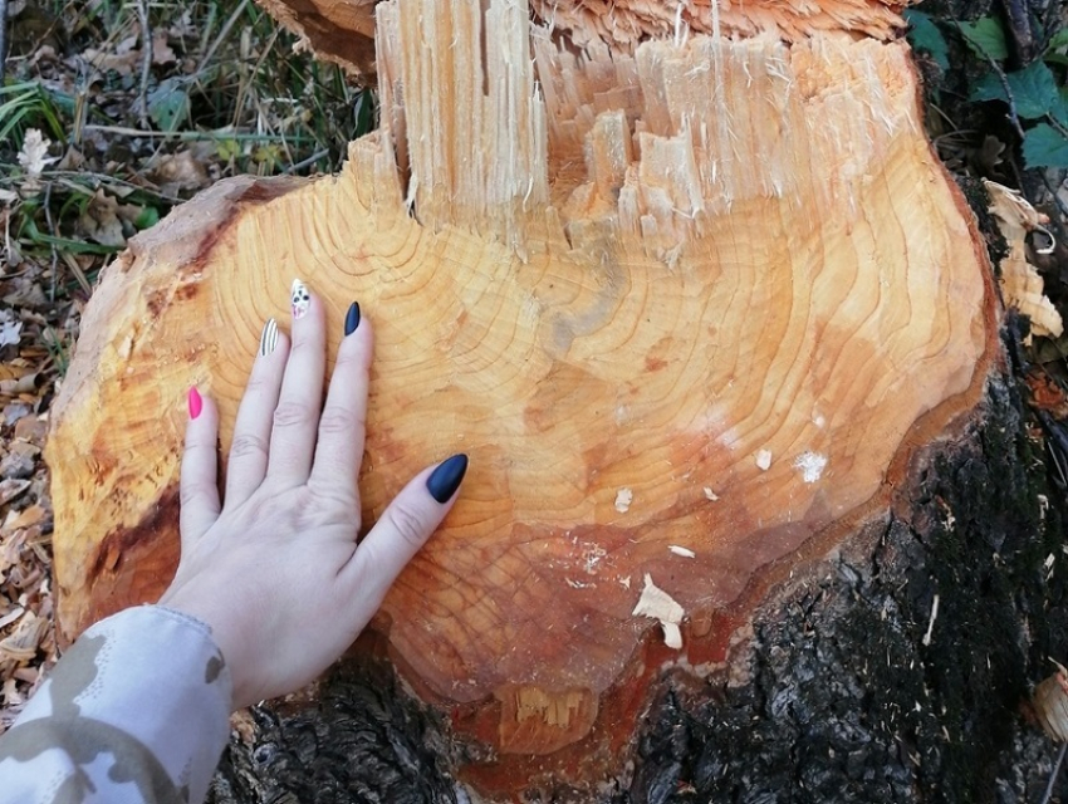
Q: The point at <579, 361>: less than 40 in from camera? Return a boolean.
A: True
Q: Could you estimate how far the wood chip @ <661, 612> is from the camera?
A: ~19.9 in
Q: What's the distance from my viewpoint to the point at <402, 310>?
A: ~22.1 in
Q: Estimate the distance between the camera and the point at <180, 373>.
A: ~23.1 in
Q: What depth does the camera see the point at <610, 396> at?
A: ~21.0 in
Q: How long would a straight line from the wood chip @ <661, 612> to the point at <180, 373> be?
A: ~10.7 in
